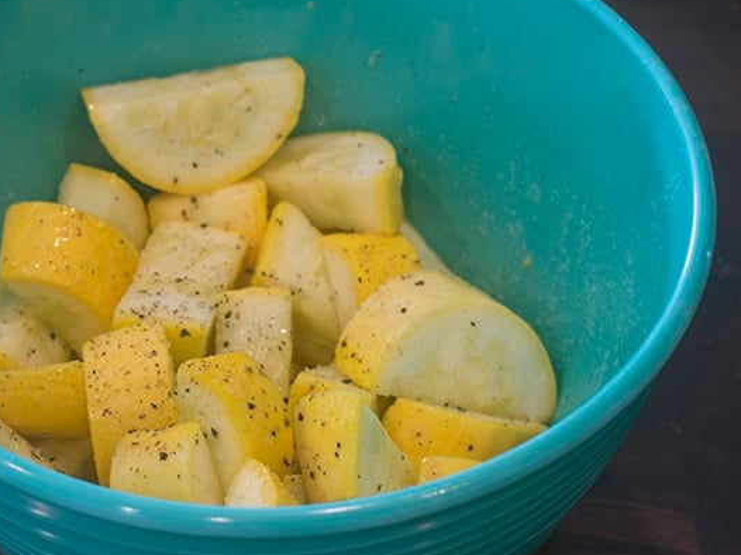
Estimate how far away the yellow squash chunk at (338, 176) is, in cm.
32.3
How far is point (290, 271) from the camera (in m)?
0.31
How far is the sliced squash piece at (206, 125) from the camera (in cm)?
32.2
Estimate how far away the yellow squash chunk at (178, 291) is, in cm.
30.3
